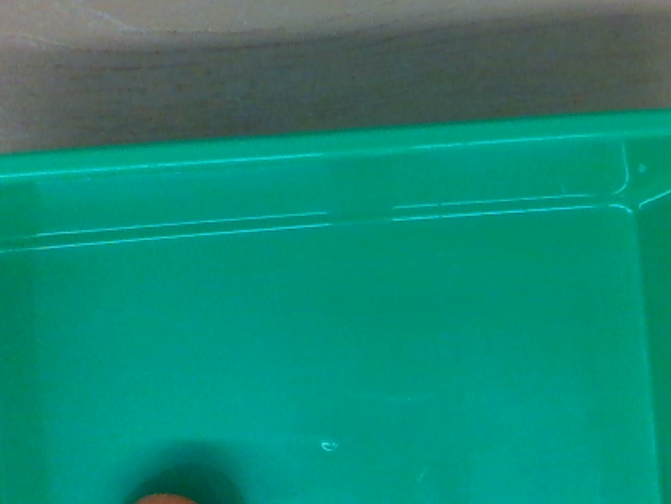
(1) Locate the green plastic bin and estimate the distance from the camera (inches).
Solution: [372, 144], 16 inches
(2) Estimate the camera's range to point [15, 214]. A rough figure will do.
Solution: That's 19 inches.
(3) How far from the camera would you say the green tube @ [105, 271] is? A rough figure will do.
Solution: I don't see any green tube in this image.
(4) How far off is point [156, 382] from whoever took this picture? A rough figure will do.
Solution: I'd estimate 21 inches.
